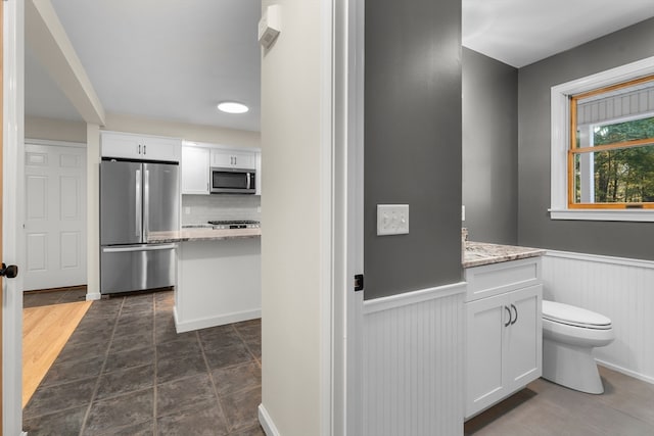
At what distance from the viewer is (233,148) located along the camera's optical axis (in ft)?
16.7

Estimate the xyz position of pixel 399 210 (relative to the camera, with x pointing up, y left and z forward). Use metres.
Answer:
(0.03, -0.29, 1.23)

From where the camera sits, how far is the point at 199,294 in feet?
9.96

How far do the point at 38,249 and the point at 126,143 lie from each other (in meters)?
2.10

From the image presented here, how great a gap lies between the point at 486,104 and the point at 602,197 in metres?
1.22

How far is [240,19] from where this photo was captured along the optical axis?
87.5 inches

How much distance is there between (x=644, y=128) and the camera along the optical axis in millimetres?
2318

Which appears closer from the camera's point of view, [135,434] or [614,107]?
[135,434]

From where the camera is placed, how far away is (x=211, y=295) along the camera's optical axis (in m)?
3.09

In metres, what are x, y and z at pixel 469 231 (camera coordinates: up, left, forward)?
(-0.11, -1.20, 2.59)

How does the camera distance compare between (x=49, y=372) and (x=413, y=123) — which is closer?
(x=413, y=123)

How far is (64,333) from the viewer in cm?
290

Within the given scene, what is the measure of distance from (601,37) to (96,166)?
5583mm

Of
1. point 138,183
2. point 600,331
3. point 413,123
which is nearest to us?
point 413,123

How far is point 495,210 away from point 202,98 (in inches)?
138

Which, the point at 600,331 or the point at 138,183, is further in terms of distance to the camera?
the point at 138,183

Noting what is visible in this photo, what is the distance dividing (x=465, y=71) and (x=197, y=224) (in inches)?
175

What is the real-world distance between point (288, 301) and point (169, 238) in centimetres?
187

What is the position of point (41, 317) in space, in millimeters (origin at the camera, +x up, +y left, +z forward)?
(-1079, 3109, 3346)

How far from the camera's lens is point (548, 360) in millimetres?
2131

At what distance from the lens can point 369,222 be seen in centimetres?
116

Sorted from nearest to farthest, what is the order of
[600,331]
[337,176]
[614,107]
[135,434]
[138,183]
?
[337,176], [135,434], [600,331], [614,107], [138,183]

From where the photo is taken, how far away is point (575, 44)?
252cm
